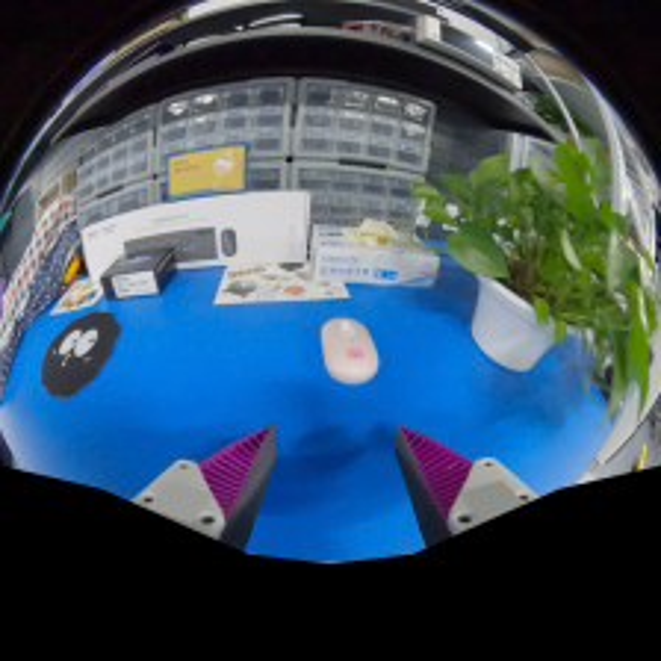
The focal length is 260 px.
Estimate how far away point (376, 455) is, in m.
0.207
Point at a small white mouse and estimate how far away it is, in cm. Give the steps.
Pixel: (349, 352)
Opposite edges: (323, 351), (373, 351)
Size in the image = 373 − 323 = 50 px
Real size ≈ 5.3 cm
Depth = focal length × real size ÷ size in the image = 260 × 5.3 ÷ 50 = 27.6 cm
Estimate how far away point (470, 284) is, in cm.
50.6
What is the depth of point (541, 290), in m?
0.232
